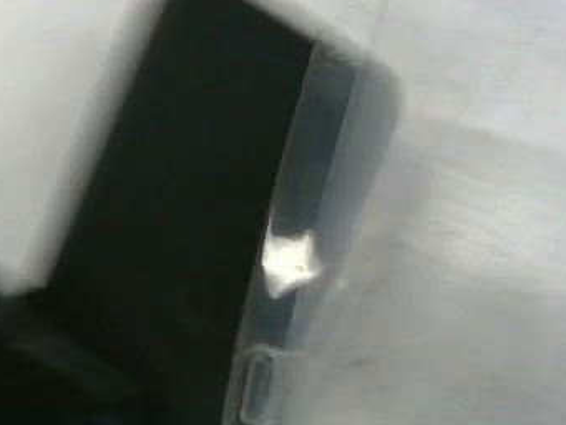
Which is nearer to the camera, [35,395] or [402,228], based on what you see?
[35,395]

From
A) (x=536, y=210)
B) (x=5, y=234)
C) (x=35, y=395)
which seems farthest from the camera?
(x=5, y=234)

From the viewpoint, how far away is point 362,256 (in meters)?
0.220

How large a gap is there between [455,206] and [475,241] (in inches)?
0.50

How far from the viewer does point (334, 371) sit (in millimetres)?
217

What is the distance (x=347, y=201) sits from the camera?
223 mm

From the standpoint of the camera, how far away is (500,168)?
0.212m

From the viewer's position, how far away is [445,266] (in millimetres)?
212

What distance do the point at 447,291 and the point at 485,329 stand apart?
0.053 ft

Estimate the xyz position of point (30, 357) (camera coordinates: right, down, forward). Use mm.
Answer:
(-47, 27, 117)

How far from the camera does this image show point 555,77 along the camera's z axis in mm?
211

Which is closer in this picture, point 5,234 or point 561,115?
point 561,115

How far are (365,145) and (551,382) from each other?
0.093 m

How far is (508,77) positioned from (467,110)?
16mm

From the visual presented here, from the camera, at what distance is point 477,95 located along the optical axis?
8.53 inches

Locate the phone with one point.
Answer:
[181, 160]

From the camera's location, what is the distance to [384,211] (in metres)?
0.220

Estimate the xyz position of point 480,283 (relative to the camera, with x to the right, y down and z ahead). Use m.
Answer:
(0.061, 0.022, 0.209)
